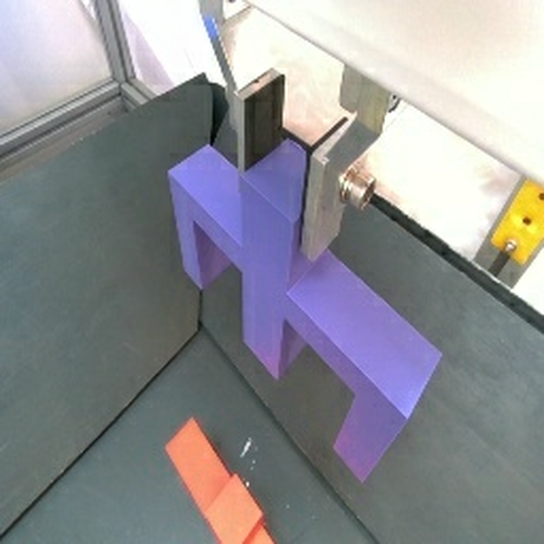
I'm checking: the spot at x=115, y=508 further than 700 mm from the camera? no
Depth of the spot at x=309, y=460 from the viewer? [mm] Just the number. 358
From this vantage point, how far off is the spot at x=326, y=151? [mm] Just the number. 115
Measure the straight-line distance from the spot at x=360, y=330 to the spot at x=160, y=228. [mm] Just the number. 302
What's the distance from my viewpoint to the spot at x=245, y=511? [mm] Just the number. 241
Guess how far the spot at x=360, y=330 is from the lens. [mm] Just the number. 152
